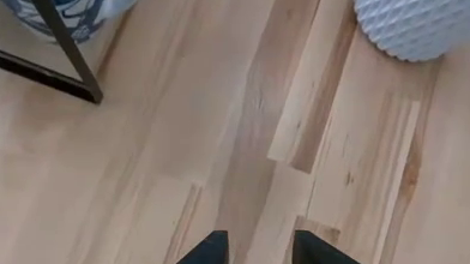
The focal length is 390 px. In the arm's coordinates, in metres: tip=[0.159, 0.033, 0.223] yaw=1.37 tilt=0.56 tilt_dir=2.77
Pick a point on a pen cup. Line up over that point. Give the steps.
Pen cup: at (426, 4)
Where the gripper would land: (213, 256)
Error right in the picture: about 0.166 m
Error up in the picture: about 0.201 m
Picture right, in the arm's axes = (cos(yaw), sin(yaw)) = (cos(1.37), sin(1.37)) = (0.199, 0.980)
Picture up, in the arm's axes = (-sin(yaw), cos(yaw)) = (-0.980, 0.199)
Move = error right * picture right + error up * picture up = 0.166 * (0.199, 0.980) + 0.201 * (-0.980, 0.199) = (-0.164, 0.203) m
Goal = tip + move = (0.159, 0.033) + (-0.164, 0.203) = (-0.005, 0.236) m
Length of the move = sqrt((-0.164)^2 + 0.203^2) = 0.261 m
Lined up already (within 0.02 m)? 0.261 >= 0.02, so no
